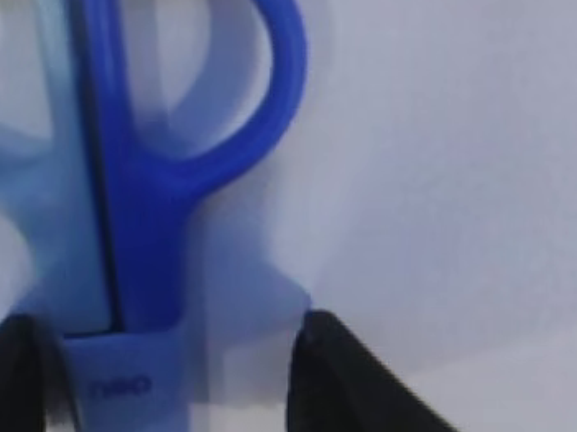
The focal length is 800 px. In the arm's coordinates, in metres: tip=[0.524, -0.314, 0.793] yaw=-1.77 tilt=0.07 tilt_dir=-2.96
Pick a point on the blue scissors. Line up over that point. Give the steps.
Blue scissors: at (119, 216)
Going straight down, the gripper lands at: (163, 337)
Offset right in the image ≈ -0.006 m
Offset up in the image ≈ 0.024 m
Image right, in the arm's axes = (cos(yaw), sin(yaw)) = (cos(-1.77), sin(-1.77)) = (-0.198, -0.980)
Image up, in the arm's axes = (-sin(yaw), cos(yaw)) = (0.980, -0.198)
Move = offset right * image right + offset up * image up = -0.006 * (-0.198, -0.980) + 0.024 * (0.980, -0.198) = (0.025, 0.001) m
Target = tip + move = (0.524, -0.314) + (0.025, 0.001) = (0.549, -0.313) m
Length of the move = sqrt(0.025^2 + 0.001^2) = 0.025 m
Lined up before moving (within 0.02 m)? 0.025 >= 0.02, so no
